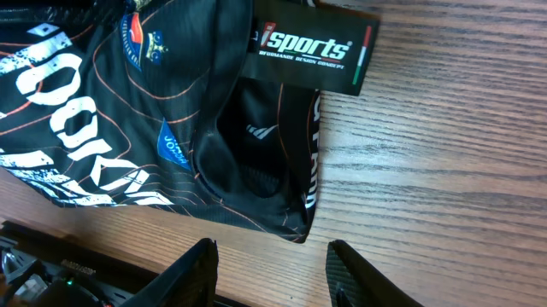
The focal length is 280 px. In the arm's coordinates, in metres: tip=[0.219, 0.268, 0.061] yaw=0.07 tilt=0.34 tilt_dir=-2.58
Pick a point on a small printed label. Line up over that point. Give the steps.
Small printed label: at (169, 152)
Where the gripper would land: (306, 157)
Gap right in the picture ≈ -0.069 m
Gap up in the picture ≈ 0.002 m
Picture right, in the arm's axes = (cos(yaw), sin(yaw)) = (cos(0.07), sin(0.07)) = (0.998, 0.070)
Picture up, in the arm's axes = (-sin(yaw), cos(yaw)) = (-0.070, 0.998)
Move = gap right · picture right + gap up · picture up = -0.069 · (0.998, 0.070) + 0.002 · (-0.070, 0.998) = (-0.069, -0.003) m
New position = tip + move = (0.219, 0.268) + (-0.069, -0.003) = (0.150, 0.265) m
Length of the move = √((-0.069)² + (-0.003)²) = 0.069 m
Lined up before moving (within 0.02 m)? 0.069 ≥ 0.02, so no
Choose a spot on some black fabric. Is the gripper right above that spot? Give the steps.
Black fabric: at (135, 118)
Where the gripper would land: (306, 157)
Gap right in the picture ≈ -0.085 m
Gap up in the picture ≈ 0.019 m
Picture right, in the arm's axes = (cos(yaw), sin(yaw)) = (cos(0.07), sin(0.07)) = (0.998, 0.070)
Picture up, in the arm's axes = (-sin(yaw), cos(yaw)) = (-0.070, 0.998)
Move = gap right · picture right + gap up · picture up = -0.085 · (0.998, 0.070) + 0.019 · (-0.070, 0.998) = (-0.086, 0.013) m
New position = tip + move = (0.219, 0.268) + (-0.086, 0.013) = (0.133, 0.281) m
Length of the move = √((-0.086)² + 0.013²) = 0.087 m
Lined up (within 0.02 m)? 0.087 ≥ 0.02, so no
